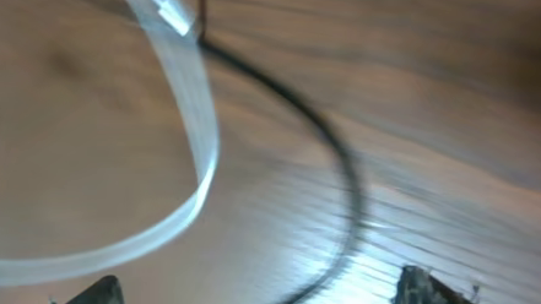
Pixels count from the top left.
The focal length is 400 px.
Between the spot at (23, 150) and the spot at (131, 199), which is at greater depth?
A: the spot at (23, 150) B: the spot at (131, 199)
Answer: A
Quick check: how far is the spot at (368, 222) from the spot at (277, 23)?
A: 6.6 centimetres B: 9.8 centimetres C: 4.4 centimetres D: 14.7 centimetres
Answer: B
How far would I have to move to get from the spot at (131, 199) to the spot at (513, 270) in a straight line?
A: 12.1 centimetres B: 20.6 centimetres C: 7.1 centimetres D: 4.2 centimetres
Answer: B
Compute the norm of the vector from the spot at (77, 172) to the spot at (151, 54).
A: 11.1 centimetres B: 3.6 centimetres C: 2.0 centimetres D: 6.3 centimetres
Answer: A
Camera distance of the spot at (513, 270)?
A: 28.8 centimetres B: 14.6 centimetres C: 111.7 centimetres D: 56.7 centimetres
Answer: B
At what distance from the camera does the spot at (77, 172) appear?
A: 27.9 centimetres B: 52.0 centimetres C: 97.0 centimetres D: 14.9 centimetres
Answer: A
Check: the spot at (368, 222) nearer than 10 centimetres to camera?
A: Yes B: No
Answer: B
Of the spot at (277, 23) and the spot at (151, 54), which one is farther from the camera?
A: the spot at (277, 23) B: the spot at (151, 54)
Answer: B
